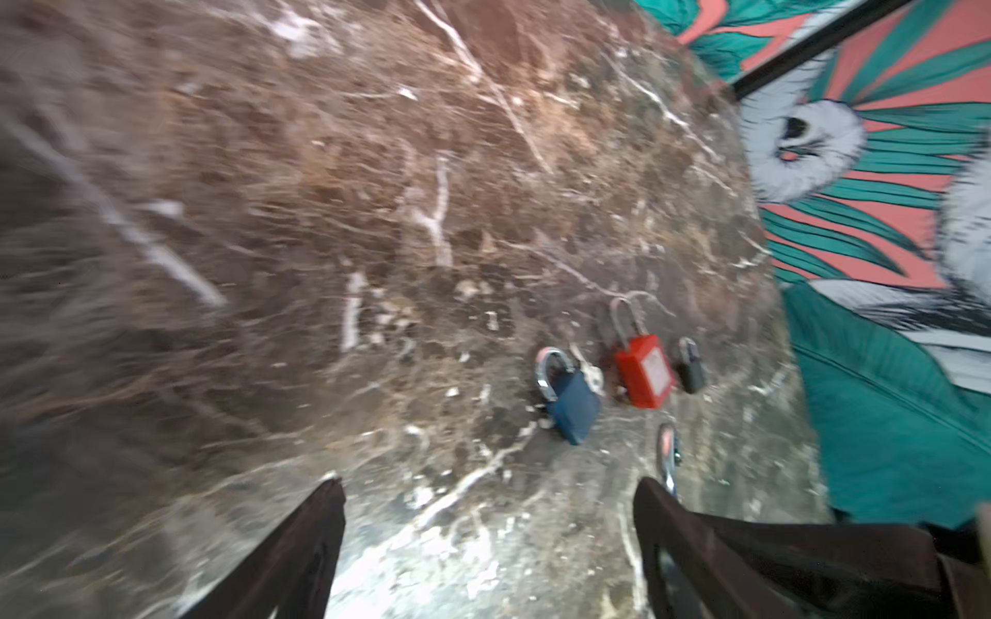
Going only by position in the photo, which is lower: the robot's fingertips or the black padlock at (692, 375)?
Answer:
the robot's fingertips
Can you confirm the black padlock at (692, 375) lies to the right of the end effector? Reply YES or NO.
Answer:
YES
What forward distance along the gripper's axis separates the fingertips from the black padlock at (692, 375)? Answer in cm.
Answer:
~21 cm
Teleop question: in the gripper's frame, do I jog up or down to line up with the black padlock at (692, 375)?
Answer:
down
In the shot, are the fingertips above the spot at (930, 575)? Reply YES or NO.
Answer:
YES
